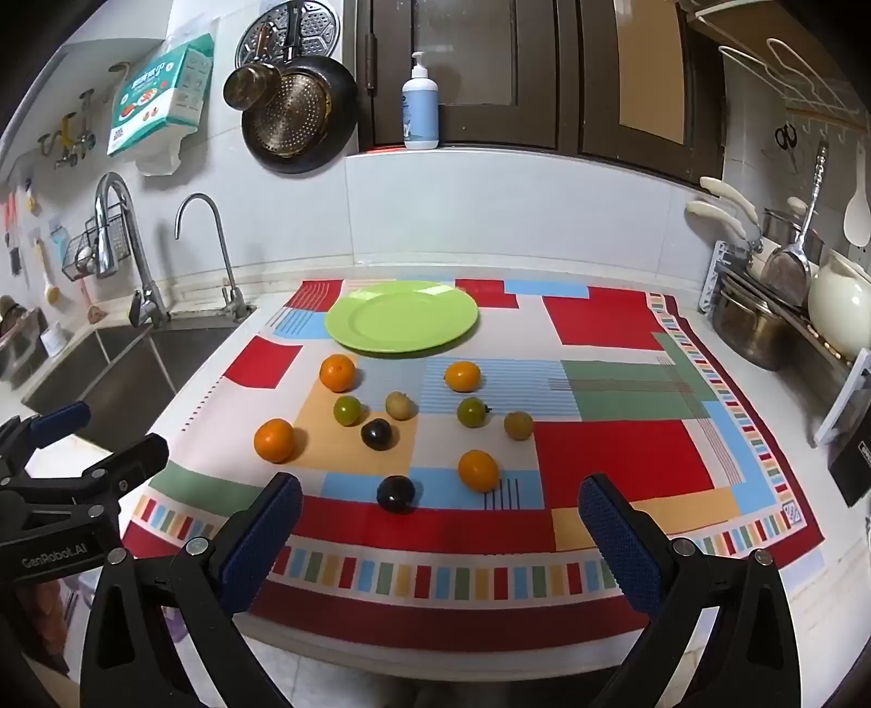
Once the image is turned upside down by a half-turn rotation, is the small orange located at (337, 370) on the right or left of the green fruit located at (473, 412)? Format: JSON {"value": "right"}
If columns are counted from the image's right edge, is the small orange located at (337, 370)'s column number minus the green fruit located at (473, 412)'s negative or positive? Format: JSON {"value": "positive"}
